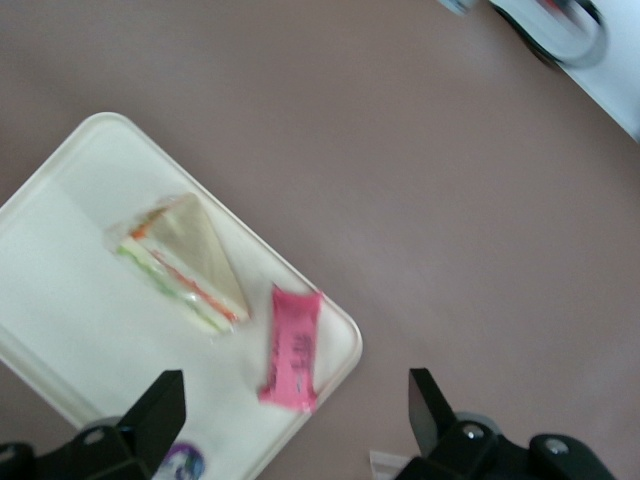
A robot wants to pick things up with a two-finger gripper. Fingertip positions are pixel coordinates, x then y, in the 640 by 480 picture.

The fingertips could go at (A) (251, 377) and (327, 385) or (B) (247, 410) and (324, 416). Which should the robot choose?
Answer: A

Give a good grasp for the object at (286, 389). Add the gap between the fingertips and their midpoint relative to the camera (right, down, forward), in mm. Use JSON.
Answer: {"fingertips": [[263, 344], [324, 348]], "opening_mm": 65, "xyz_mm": [-32, 111, 404]}

